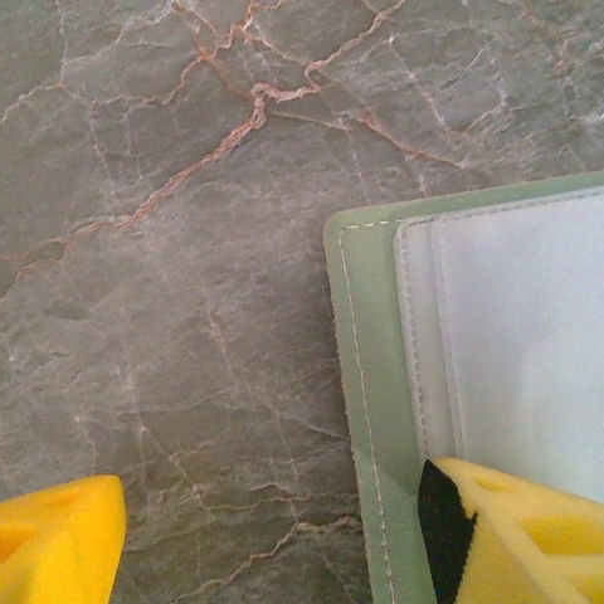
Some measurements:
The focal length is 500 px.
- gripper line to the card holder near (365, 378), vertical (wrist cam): 15 millimeters up.
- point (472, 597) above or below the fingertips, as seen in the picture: Below.
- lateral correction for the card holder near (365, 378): 19 millimeters right.
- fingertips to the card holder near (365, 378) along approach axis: 15 millimeters.
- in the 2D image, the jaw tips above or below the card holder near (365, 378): Below.
